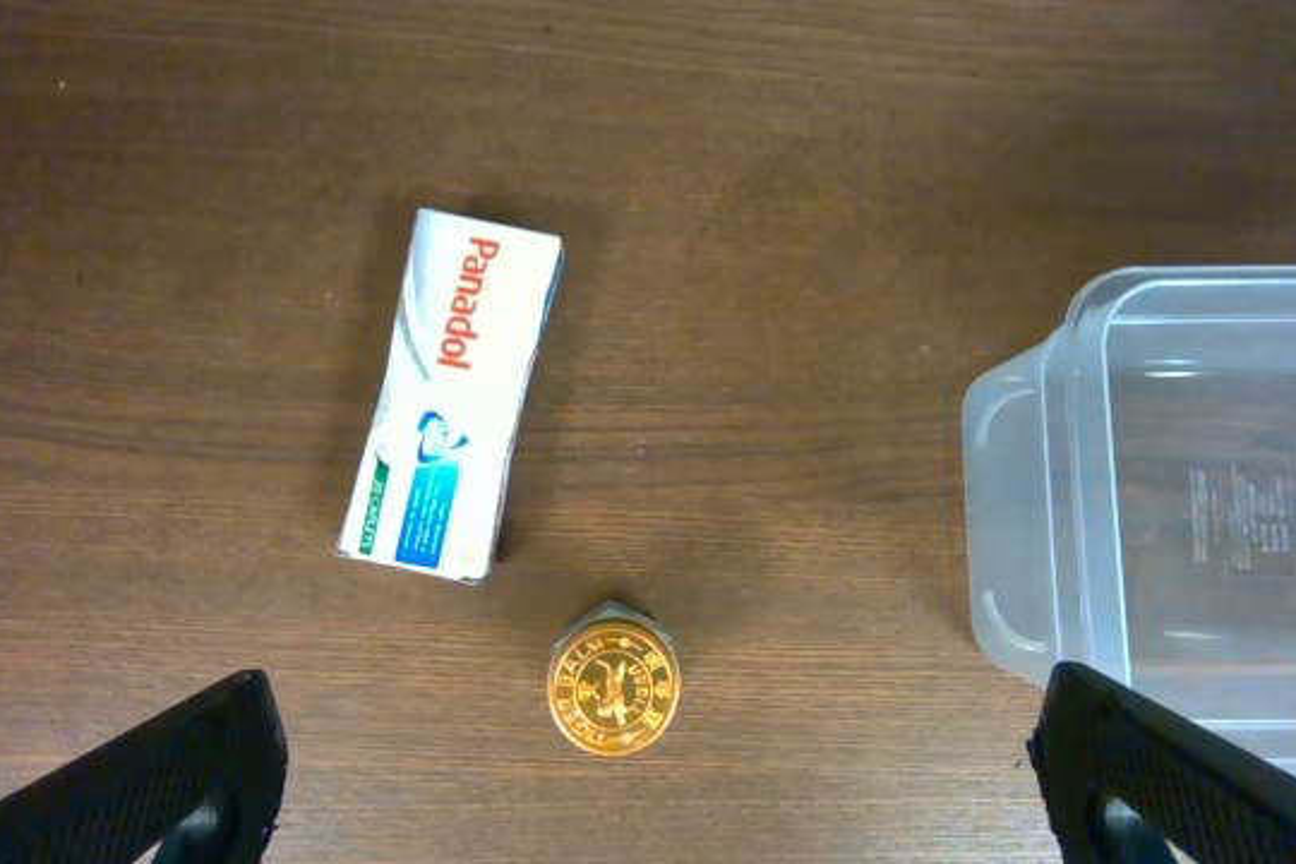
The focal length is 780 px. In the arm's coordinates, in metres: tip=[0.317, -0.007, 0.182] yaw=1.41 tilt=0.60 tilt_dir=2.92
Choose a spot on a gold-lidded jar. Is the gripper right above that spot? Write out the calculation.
Gold-lidded jar: pixel (613, 670)
Spot straight below the gripper: (638, 601)
Offset right in the image: about -0.008 m
Offset up in the image: about -0.017 m
Image right, in the arm's axes = (cos(yaw), sin(yaw)) = (cos(1.41), sin(1.41)) = (0.160, 0.987)
Image up, in the arm's axes = (-sin(yaw), cos(yaw)) = (-0.987, 0.160)
Move = offset right * image right + offset up * image up = -0.008 * (0.160, 0.987) + (-0.017) * (-0.987, 0.160) = (0.015, -0.011) m
New position = tip + move = (0.317, -0.007) + (0.015, -0.011) = (0.332, -0.018) m
Distance to move = sqrt(0.015^2 + (-0.011)^2) = 0.019 m
Lined up (within 0.02 m)? 0.019 < 0.02, so yes
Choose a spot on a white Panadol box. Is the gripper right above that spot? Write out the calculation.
White Panadol box: pixel (481, 277)
Spot straight below the gripper: (638, 601)
Offset right in the image: about -0.056 m
Offset up in the image: about 0.110 m
Image right, in the arm's axes = (cos(yaw), sin(yaw)) = (cos(1.41), sin(1.41)) = (0.160, 0.987)
Image up, in the arm's axes = (-sin(yaw), cos(yaw)) = (-0.987, 0.160)
Move = offset right * image right + offset up * image up = -0.056 * (0.160, 0.987) + 0.110 * (-0.987, 0.160) = (-0.118, -0.038) m
New position = tip + move = (0.317, -0.007) + (-0.118, -0.038) = (0.199, -0.045) m
Distance to move = sqrt((-0.118)^2 + (-0.038)^2) = 0.124 m
Lined up (within 0.02 m)? 0.124 >= 0.02, so no
